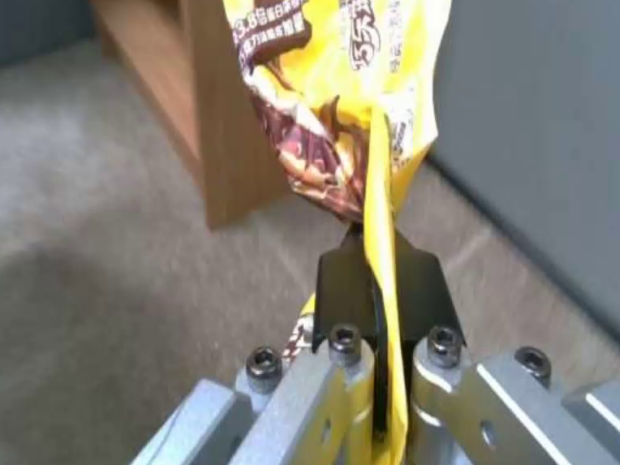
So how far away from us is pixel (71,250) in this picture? 0.430 m.
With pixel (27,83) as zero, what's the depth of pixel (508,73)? -0.173 m.
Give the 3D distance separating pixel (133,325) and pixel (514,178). 0.442 m.
